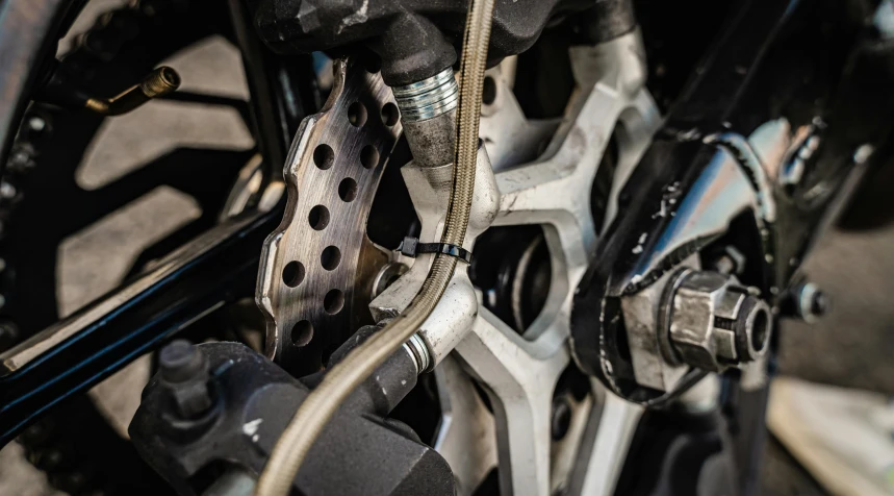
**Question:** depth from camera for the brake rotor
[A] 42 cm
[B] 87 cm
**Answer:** A

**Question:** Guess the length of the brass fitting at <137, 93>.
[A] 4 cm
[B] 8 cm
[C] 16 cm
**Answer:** A

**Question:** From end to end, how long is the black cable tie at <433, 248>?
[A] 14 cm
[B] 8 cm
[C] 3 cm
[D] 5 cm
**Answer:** C

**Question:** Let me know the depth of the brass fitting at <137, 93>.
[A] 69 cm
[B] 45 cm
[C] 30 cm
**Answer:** B

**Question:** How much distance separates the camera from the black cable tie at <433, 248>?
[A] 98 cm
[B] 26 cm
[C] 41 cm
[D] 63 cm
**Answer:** C

